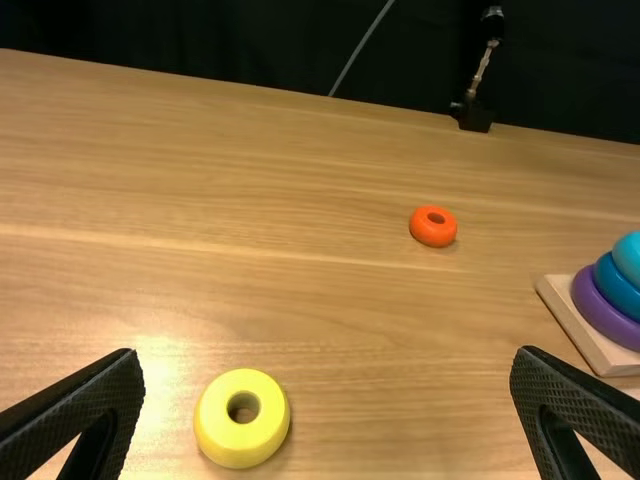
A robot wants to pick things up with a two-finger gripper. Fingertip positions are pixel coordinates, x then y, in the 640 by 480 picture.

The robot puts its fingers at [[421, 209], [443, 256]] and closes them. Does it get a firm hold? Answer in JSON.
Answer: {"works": true}

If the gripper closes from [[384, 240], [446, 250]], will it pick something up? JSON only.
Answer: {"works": false, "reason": "slips"}

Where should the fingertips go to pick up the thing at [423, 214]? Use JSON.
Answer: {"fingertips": [[398, 218], [464, 245]]}

